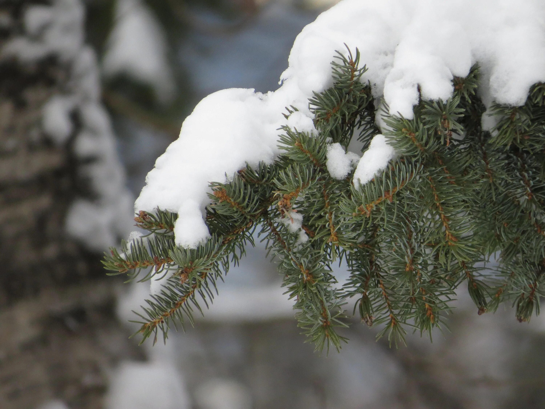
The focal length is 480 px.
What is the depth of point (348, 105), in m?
0.378
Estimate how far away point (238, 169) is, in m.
0.377
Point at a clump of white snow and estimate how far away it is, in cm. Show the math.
Position in the image: (373, 160)
Edges: (355, 186), (386, 140)
Size in the image = √((386 − 355)² + (186 − 140)²) = 55 px
Actual size ≈ 4.0 cm
Distance from the camera = focal length × actual size ÷ size in the image = 480 × 4.0 ÷ 55 = 34.9 cm
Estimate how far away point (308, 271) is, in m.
0.372
